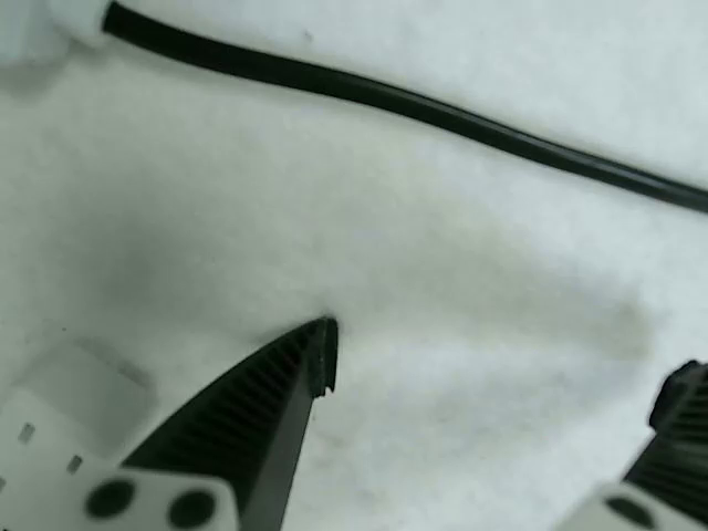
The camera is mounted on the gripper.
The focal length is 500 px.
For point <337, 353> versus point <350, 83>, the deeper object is point <337, 353>.
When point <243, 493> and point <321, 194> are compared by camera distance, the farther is point <321, 194>.
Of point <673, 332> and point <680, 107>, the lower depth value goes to point <680, 107>.
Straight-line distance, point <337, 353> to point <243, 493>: 0.074 m.
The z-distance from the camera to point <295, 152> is 0.135 m.
